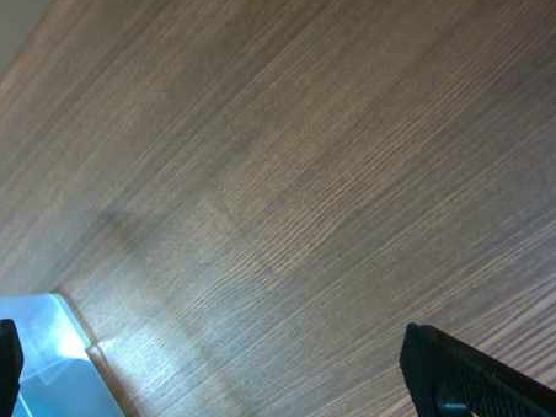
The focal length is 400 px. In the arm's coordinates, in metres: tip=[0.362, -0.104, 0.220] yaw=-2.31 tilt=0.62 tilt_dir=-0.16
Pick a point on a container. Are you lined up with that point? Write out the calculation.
Container: at (62, 385)
Spot straight below the gripper: (333, 262)
Offset right in the picture: about -0.222 m
Offset up in the picture: about -0.109 m
Picture right, in the arm's axes = (cos(yaw), sin(yaw)) = (cos(-2.31), sin(-2.31)) = (-0.674, -0.739)
Picture up, in the arm's axes = (-sin(yaw), cos(yaw)) = (0.739, -0.674)
Move = offset right * picture right + offset up * picture up = -0.222 * (-0.674, -0.739) + (-0.109) * (0.739, -0.674) = (0.069, 0.238) m
New position = tip + move = (0.362, -0.104) + (0.069, 0.238) = (0.431, 0.134) m
Length of the move = sqrt(0.069^2 + 0.238^2) = 0.248 m
Lined up (within 0.02 m)? 0.248 >= 0.02, so no
